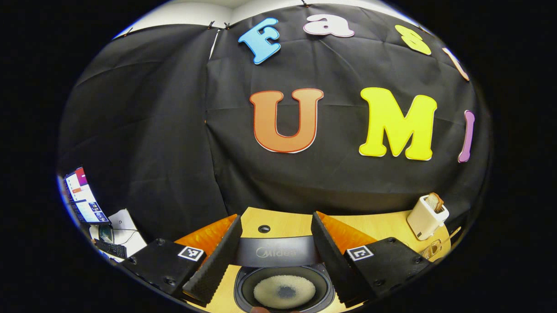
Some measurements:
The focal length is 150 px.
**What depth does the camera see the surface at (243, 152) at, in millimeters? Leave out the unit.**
670

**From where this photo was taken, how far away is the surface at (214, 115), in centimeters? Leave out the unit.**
67.7

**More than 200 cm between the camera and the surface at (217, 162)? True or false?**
False

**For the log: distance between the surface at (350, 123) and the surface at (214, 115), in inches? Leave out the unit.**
25.2

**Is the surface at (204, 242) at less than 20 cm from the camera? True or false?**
True

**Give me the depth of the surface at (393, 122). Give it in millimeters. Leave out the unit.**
375

